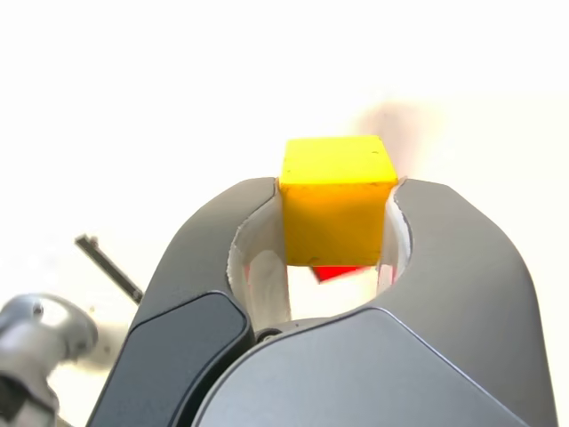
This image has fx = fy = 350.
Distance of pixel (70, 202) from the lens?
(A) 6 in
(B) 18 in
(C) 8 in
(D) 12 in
D

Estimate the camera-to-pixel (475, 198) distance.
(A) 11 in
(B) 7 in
A

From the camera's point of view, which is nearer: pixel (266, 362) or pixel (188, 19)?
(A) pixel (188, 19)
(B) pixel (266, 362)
B

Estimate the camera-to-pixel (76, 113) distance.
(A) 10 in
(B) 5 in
A

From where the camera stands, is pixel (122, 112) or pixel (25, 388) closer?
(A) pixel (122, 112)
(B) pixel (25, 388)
A

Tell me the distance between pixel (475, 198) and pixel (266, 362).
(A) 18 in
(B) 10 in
B

